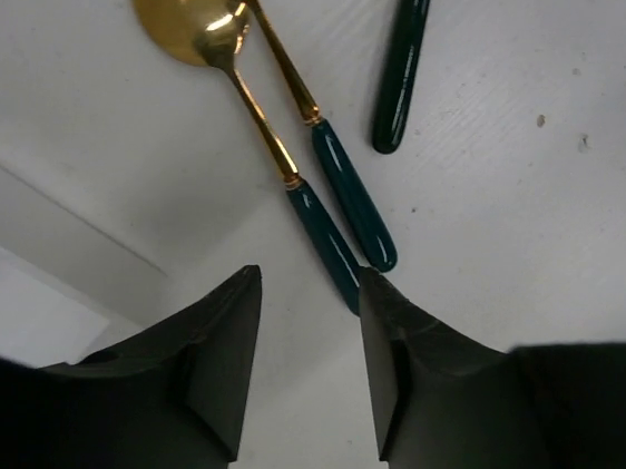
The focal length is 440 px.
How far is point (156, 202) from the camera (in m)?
0.19
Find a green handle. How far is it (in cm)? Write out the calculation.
Position in the image: (411, 16)
Edges: (387, 49), (419, 55)
Span in pixels = √((419 - 387)² + (55 - 49)²) = 33 px
Actual span ≈ 1.3 cm
Distance from the camera = focal length · actual span / span in pixels = 440 · 1.3 / 33 = 17.3 cm
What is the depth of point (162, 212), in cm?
19.5
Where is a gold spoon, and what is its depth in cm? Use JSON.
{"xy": [198, 23], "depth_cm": 15.9}
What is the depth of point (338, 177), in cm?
19.0
